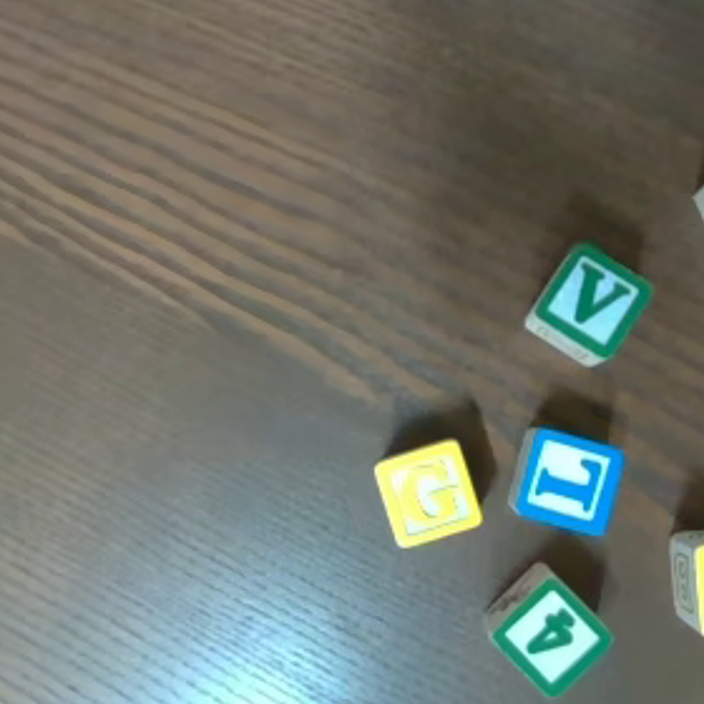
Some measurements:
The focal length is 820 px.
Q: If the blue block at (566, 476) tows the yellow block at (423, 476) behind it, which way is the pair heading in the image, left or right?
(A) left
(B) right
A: B
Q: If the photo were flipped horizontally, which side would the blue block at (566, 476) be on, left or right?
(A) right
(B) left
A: B
